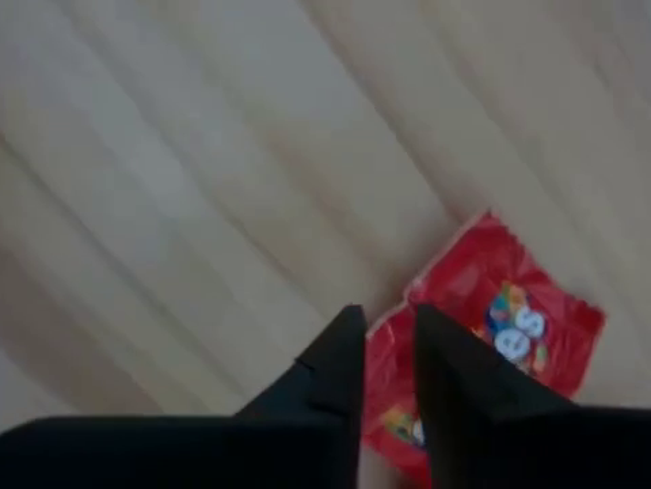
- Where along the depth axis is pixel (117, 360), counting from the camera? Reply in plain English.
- Along the camera's viewing axis, pixel (117, 360) is 5.7 in out.
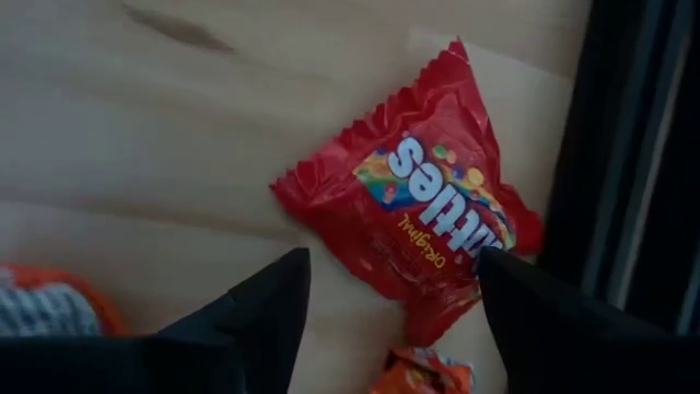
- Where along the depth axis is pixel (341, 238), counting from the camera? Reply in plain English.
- Along the camera's viewing axis, pixel (341, 238) is 4.1 in out.
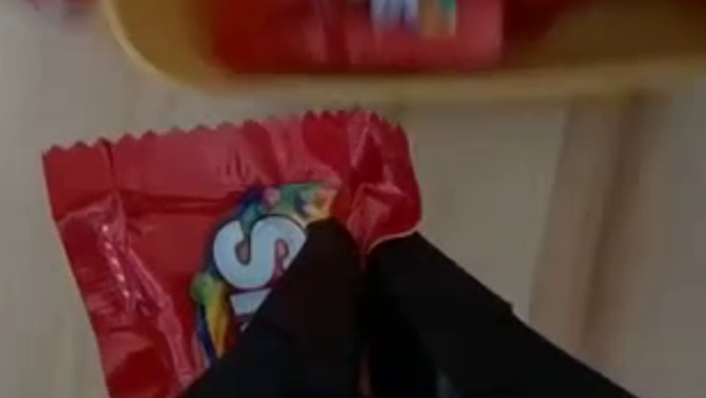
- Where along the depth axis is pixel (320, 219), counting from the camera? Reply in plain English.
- Along the camera's viewing axis, pixel (320, 219) is 4.2 in out.
